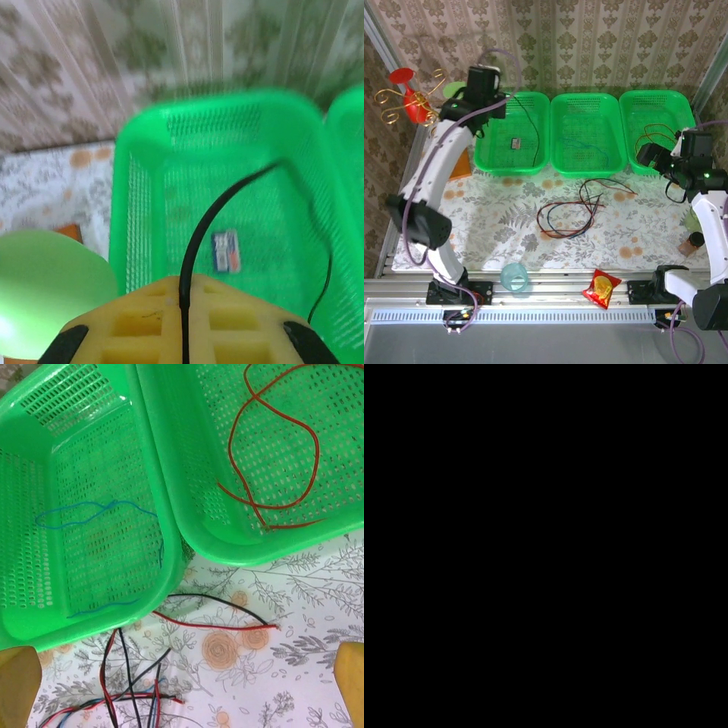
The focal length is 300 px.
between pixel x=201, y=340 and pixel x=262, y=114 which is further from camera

pixel x=262, y=114

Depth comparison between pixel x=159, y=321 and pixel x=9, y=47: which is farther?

pixel x=9, y=47

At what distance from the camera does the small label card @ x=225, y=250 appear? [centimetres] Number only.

40.0

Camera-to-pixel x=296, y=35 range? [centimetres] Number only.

36.5

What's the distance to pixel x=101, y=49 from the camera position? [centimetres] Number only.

36.8

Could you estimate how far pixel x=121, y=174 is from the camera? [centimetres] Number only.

37.0

